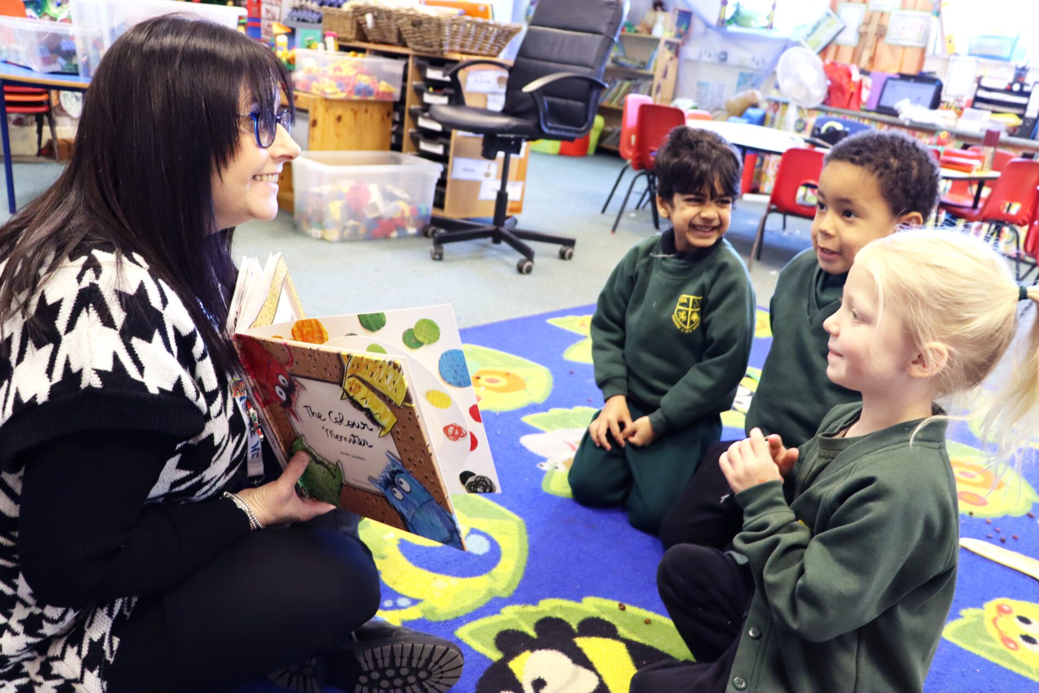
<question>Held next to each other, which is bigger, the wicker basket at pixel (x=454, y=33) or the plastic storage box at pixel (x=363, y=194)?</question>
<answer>the plastic storage box</answer>
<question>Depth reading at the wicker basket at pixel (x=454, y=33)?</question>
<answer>~4.48 metres</answer>
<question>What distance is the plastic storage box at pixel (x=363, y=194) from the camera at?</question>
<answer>~4.44 metres</answer>
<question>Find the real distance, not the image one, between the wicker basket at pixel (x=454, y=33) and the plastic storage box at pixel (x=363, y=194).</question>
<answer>~0.74 metres</answer>
